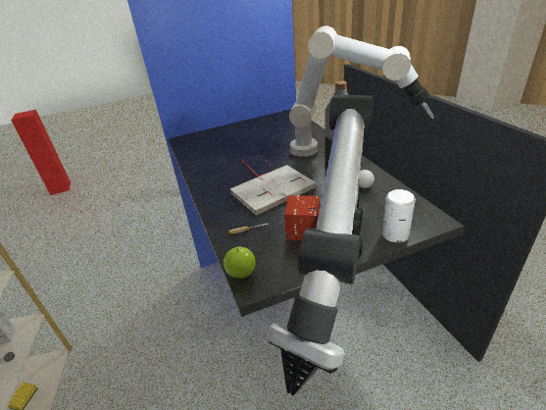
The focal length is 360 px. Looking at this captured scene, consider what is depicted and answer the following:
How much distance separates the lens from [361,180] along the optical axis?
1109 mm

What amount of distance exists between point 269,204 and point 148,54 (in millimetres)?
812

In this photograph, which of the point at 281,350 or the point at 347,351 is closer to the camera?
the point at 281,350

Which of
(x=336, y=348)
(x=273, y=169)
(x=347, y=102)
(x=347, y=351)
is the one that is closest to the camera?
(x=336, y=348)

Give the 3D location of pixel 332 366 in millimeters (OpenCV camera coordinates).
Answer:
(81, 221, 497)

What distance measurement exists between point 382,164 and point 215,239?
101.6cm

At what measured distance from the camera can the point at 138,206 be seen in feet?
8.607

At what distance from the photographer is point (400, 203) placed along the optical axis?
858mm

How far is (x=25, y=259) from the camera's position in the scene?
2231 mm

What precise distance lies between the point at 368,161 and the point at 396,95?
39.1 cm

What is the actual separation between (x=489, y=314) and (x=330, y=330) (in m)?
1.108

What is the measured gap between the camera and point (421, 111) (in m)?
1.381

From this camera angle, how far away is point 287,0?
1494 mm

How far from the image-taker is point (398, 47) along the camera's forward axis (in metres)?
1.122

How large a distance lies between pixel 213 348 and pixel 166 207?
49.51 inches

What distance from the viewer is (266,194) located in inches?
44.26

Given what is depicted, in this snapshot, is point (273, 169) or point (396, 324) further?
point (396, 324)

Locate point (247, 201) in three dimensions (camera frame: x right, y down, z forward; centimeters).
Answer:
(-7.8, -1.0, 110.2)

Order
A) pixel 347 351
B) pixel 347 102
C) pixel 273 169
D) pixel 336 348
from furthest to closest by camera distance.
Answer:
1. pixel 347 351
2. pixel 273 169
3. pixel 347 102
4. pixel 336 348

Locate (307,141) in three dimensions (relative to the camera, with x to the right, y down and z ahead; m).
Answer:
(0.124, -0.230, 1.328)

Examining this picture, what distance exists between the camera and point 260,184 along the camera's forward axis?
1.174m

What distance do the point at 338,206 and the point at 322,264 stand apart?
0.105m
